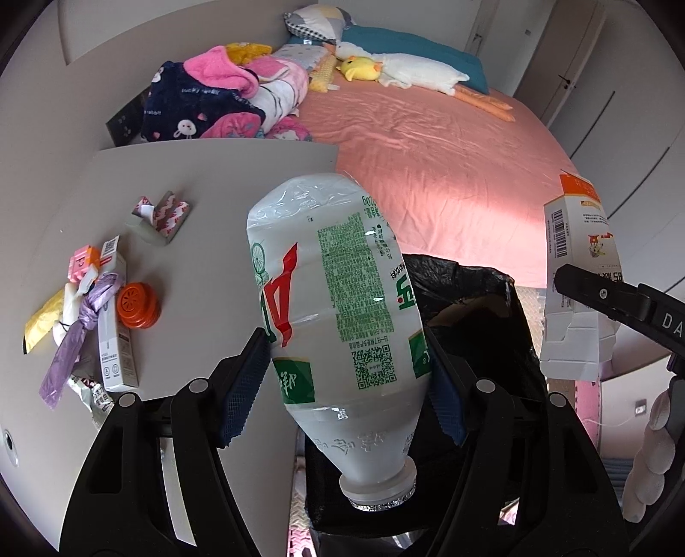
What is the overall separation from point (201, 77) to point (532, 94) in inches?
124.14

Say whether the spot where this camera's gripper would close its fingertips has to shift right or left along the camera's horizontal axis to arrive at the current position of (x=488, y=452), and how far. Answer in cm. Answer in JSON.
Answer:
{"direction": "right", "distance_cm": 3.6}

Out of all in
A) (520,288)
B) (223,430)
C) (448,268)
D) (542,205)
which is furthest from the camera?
(520,288)

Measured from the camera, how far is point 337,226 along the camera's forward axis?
9.8 cm

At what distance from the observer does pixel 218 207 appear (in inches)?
10.65

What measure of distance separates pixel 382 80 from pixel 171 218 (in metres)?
1.315

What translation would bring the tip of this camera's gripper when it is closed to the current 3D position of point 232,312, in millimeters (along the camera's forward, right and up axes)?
(89, -99, -1)

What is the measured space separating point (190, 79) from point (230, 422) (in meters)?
0.594

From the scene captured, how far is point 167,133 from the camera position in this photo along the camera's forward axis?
39.9cm

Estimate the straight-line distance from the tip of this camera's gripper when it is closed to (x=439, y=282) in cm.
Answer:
30.3

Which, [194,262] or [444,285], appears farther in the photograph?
[444,285]

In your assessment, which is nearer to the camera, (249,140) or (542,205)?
(249,140)

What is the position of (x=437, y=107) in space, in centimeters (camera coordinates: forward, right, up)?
(105.2, 46.1, 81.0)

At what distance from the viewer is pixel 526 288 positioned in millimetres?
1180

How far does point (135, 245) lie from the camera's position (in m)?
0.234

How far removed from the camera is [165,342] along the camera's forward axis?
0.195m

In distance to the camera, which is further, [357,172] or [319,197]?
[357,172]

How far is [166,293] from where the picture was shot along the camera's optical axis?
21.6 centimetres

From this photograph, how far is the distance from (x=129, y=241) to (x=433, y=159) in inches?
35.24

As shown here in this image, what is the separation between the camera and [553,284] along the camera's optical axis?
0.127 m

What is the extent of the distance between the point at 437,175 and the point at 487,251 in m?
0.366

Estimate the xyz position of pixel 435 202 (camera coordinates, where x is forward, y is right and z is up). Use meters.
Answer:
(0.784, 0.292, 0.223)

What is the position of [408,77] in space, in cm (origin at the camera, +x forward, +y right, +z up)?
(110.7, 34.9, 104.8)

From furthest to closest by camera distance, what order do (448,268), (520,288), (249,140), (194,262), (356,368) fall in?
1. (520,288)
2. (448,268)
3. (249,140)
4. (194,262)
5. (356,368)

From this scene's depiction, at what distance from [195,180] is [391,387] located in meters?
0.331

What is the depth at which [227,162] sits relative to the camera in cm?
30.6

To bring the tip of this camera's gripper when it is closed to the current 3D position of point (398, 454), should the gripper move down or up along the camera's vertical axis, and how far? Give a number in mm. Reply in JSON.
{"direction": "down", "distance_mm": 43}
